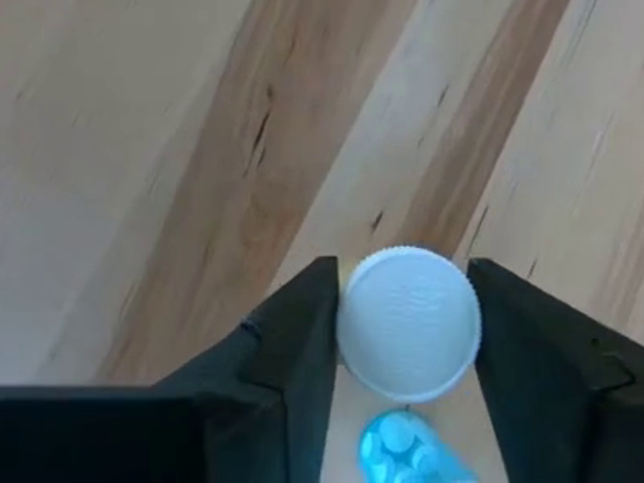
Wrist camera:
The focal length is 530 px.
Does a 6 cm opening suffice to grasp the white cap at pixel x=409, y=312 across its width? yes
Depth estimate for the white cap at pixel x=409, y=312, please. about 9.2 cm
